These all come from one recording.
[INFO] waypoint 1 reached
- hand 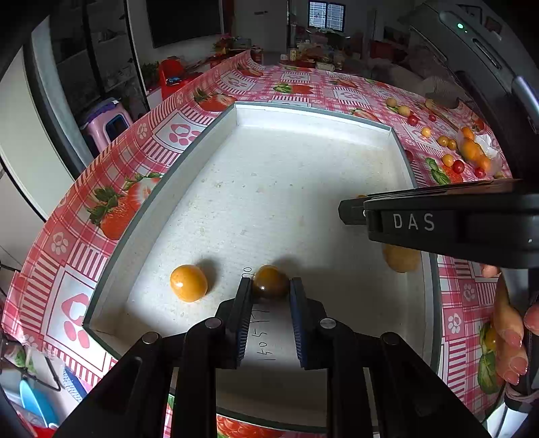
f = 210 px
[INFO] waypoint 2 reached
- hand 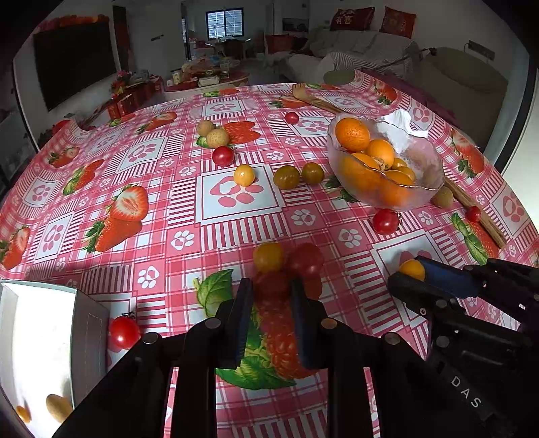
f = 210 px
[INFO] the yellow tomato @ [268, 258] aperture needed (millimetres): 19
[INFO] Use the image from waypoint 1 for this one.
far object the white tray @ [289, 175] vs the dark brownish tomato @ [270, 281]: white tray
